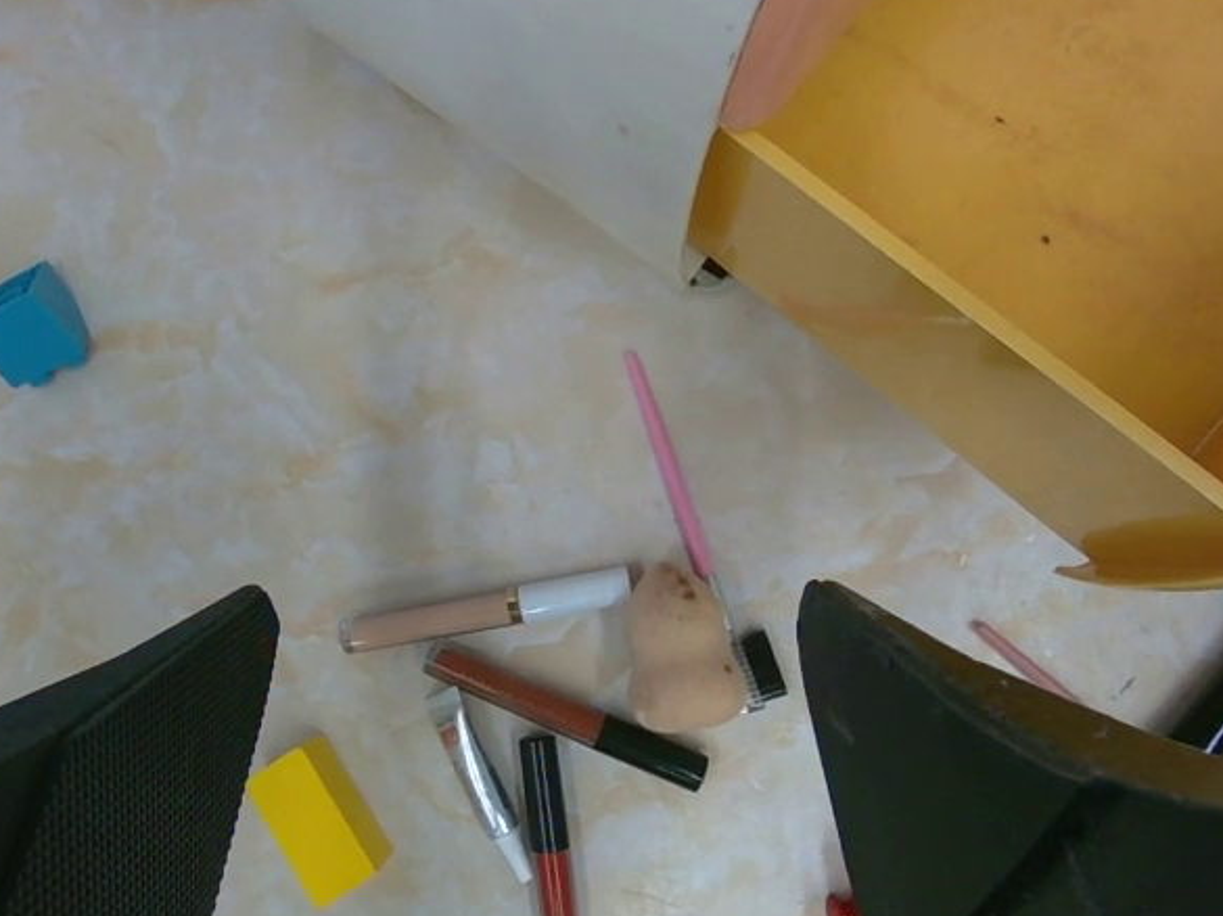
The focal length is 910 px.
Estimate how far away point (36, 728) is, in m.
0.087
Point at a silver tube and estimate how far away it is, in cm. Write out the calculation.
Pixel: (479, 781)
Opposite edges: (439, 691), (525, 881)
Apparent size = sqrt((525 - 439)^2 + (881 - 691)^2) = 209 px
Actual size ≈ 7.2 cm
Distance = focal length * actual size / apparent size = 910 * 7.2 / 209 = 31.3 cm
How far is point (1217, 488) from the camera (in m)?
0.148
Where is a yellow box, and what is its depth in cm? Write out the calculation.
Pixel: (308, 799)
Opposite edges: (282, 758), (358, 885)
Apparent size = sqrt((358 - 282)^2 + (885 - 758)^2) = 148 px
Actual size ≈ 4.9 cm
Distance = focal length * actual size / apparent size = 910 * 4.9 / 148 = 30.1 cm
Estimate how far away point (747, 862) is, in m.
0.311
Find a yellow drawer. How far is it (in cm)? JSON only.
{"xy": [1065, 195], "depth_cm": 22.5}
